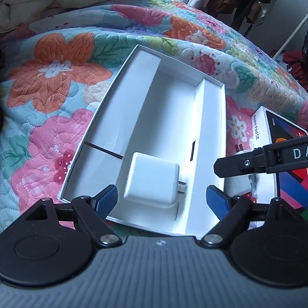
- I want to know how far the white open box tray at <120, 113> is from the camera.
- 7.8 in
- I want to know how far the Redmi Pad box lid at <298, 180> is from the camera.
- 9.7 in
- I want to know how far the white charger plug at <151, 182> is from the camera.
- 7.1 in
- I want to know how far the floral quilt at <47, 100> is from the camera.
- 8.3 in
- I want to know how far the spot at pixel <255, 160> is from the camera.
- 3.7 in
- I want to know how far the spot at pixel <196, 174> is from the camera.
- 8.0 in
